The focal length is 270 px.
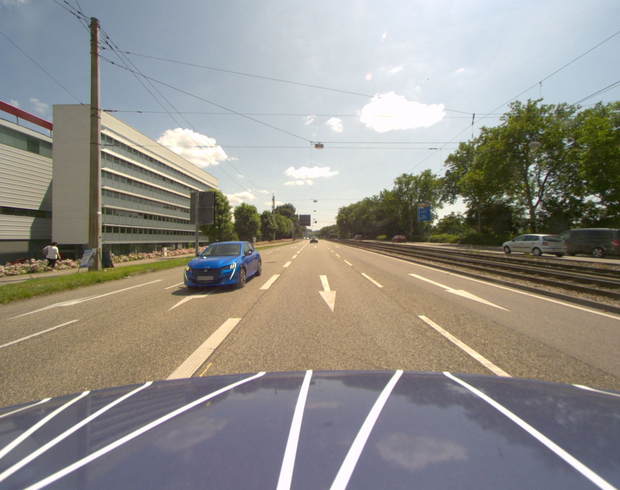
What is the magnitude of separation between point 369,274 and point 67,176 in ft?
194

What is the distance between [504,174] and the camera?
91.4ft

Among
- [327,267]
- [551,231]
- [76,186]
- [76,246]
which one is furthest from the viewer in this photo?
[76,246]

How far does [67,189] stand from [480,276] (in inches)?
2456

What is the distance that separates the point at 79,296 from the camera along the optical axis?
8.65 m

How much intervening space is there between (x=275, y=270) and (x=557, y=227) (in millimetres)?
31188

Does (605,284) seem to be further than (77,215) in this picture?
No

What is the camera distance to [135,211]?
188 ft

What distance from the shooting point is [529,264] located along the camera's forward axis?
1421cm

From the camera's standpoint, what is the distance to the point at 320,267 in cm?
1417

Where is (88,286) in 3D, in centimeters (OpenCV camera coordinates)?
(-803, 148, 974)

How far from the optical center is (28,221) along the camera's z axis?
169 ft

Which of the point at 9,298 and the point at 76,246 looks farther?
the point at 76,246

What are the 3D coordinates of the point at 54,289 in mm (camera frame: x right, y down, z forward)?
(-8373, 1451, 8777)

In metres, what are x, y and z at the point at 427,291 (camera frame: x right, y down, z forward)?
(3.34, 1.33, 7.63)

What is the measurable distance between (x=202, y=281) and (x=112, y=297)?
3.24 metres

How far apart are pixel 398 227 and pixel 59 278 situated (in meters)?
72.5

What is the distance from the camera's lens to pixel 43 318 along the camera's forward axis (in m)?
6.14

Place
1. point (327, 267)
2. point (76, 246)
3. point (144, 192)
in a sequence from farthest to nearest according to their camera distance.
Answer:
point (144, 192) > point (76, 246) > point (327, 267)

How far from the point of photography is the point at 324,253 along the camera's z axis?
24851 millimetres

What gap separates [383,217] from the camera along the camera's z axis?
79500mm

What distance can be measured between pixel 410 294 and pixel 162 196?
7290 cm
